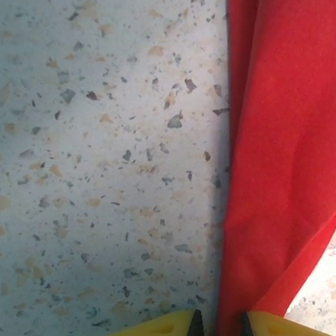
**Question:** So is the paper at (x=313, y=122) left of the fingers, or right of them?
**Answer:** Looks like right.

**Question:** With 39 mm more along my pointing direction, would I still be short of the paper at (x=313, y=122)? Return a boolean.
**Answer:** false

